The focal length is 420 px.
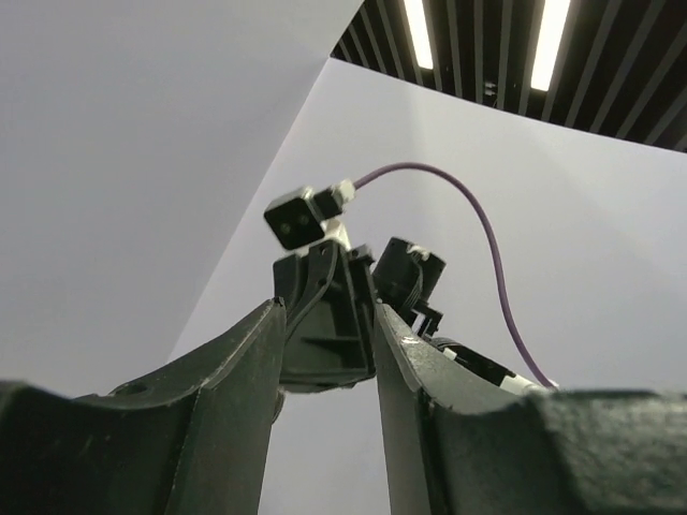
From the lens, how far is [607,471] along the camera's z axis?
0.030m

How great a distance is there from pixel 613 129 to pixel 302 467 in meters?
3.162

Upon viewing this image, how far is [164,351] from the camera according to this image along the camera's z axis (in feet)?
2.981

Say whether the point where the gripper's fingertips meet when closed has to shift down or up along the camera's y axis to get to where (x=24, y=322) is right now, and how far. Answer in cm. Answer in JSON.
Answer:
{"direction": "down", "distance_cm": 7.2}

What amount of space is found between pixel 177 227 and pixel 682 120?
287.0 cm

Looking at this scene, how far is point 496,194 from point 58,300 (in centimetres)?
79.0

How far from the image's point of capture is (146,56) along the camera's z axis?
612mm

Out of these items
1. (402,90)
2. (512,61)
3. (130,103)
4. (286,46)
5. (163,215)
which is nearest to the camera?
(130,103)

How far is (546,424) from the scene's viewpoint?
3.2 centimetres

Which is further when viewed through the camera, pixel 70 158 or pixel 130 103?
pixel 130 103

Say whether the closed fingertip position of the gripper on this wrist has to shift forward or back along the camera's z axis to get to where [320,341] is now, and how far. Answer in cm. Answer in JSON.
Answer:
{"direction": "forward", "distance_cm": 11.2}

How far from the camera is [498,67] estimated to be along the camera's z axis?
10.145 ft

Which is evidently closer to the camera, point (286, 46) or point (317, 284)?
point (317, 284)

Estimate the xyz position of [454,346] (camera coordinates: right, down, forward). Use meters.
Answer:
(0.097, 0.072, 0.362)

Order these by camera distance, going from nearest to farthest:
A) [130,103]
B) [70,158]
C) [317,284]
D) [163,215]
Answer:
1. [317,284]
2. [70,158]
3. [130,103]
4. [163,215]

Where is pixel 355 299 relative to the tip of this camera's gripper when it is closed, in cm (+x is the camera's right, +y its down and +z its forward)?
(1.5, 0.9, 15.0)

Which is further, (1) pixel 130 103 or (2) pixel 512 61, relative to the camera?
(2) pixel 512 61

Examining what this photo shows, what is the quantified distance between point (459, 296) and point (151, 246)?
1.890 ft

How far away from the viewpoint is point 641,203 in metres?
0.749

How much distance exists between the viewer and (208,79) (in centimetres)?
72.3

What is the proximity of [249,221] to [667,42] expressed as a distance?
244.3 cm

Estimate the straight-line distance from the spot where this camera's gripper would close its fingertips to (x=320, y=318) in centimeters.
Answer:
12.6

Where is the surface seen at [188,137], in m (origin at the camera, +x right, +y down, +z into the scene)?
(-0.267, -0.218, 0.734)

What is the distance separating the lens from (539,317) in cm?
74.6

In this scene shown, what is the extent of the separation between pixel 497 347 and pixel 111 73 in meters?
0.745

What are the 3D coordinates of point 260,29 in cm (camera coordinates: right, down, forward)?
(-15.0, -43.0, 77.3)

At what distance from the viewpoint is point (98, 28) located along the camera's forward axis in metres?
0.542
